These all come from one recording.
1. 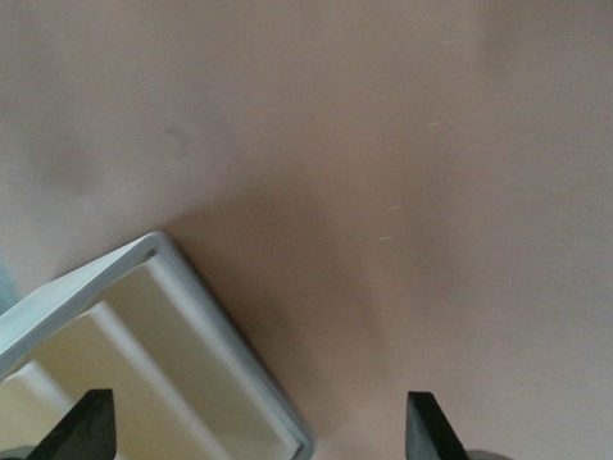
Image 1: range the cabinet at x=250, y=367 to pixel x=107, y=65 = 29.6 cm
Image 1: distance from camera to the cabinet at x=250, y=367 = 47.9 cm
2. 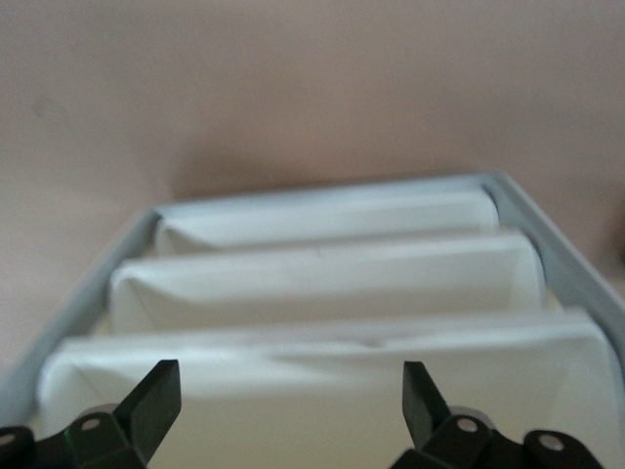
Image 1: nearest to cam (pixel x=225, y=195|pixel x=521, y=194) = pixel x=521, y=194
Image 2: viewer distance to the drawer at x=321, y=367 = 17.8 cm
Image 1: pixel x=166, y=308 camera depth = 45.3 cm
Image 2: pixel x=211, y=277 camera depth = 23.8 cm
